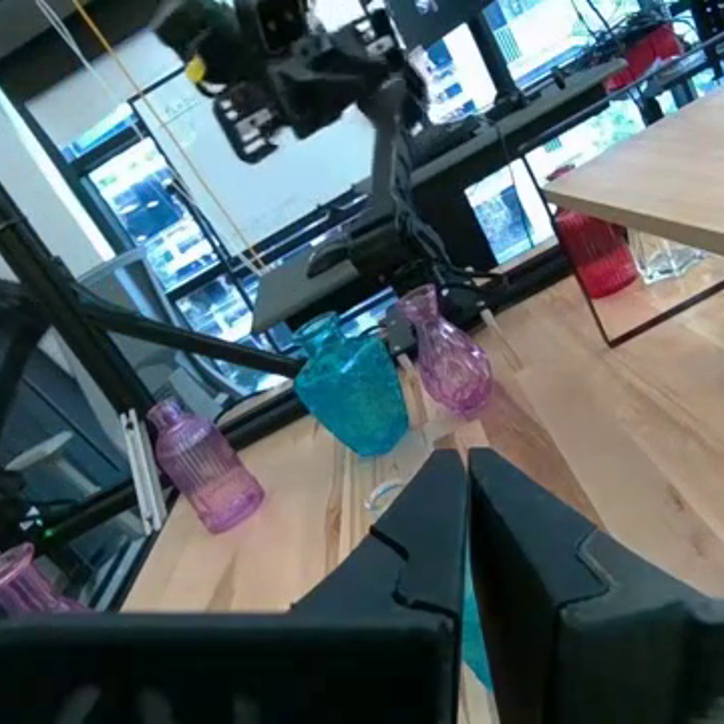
True or false: from the camera, it is false that the teal-blue vase at (346, 381) is right of the pink vase at (455, 369)?
true
If this shot were printed on clear film and looked at from the front, would the pink vase at (455, 369) appear on the right or left of the teal-blue vase at (346, 381)?
right
